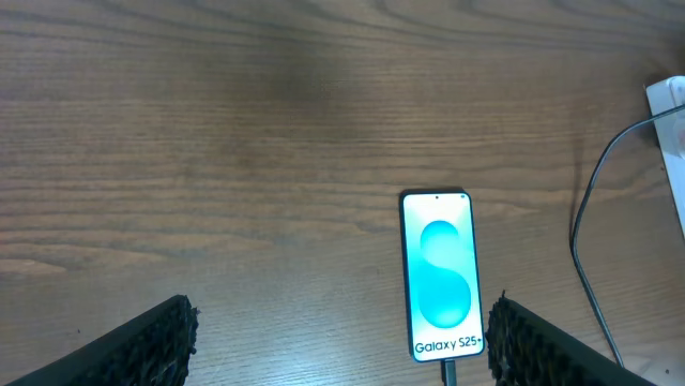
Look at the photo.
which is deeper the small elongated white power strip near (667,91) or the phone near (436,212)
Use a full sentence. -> Of the two, the small elongated white power strip near (667,91) and the phone near (436,212), the farther is the small elongated white power strip.
